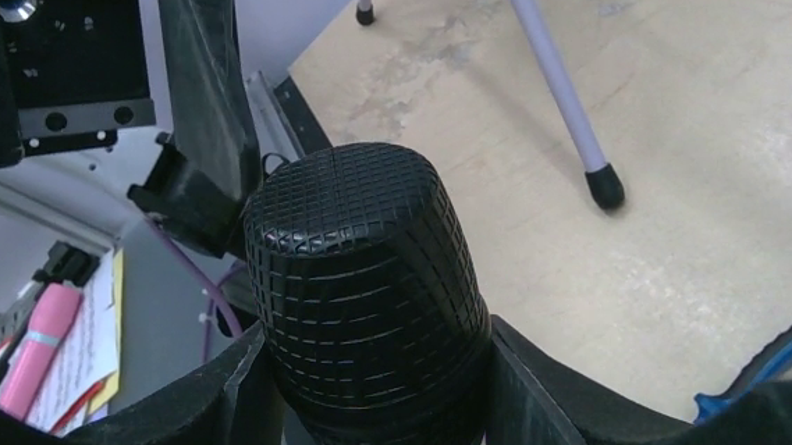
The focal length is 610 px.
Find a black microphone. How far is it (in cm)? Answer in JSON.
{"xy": [369, 281], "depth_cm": 9.8}
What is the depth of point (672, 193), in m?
0.361
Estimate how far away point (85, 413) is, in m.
0.616
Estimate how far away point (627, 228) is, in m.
0.368
